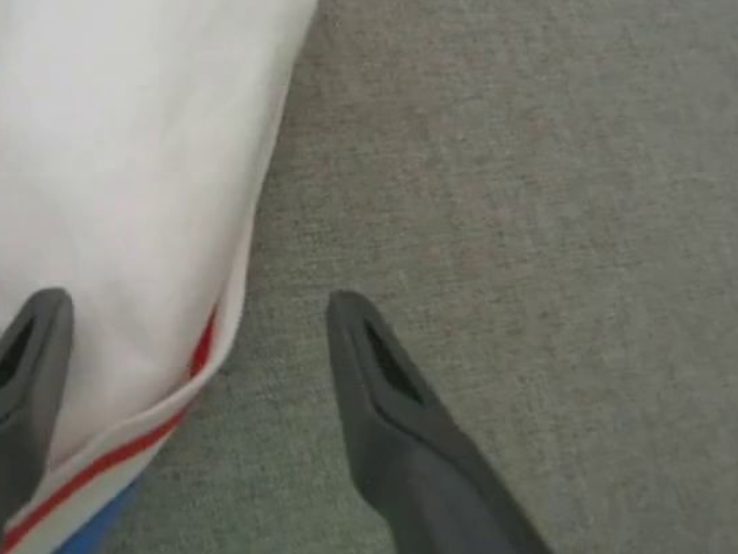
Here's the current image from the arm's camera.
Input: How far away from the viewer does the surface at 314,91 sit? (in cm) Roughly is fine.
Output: 15 cm
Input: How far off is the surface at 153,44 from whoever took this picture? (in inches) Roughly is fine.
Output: 4 in
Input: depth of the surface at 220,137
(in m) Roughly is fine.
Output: 0.11 m
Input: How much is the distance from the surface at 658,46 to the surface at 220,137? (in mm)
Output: 148 mm
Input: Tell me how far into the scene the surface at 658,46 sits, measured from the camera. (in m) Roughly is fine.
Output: 0.21 m
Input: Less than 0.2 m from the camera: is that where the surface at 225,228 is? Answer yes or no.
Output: yes
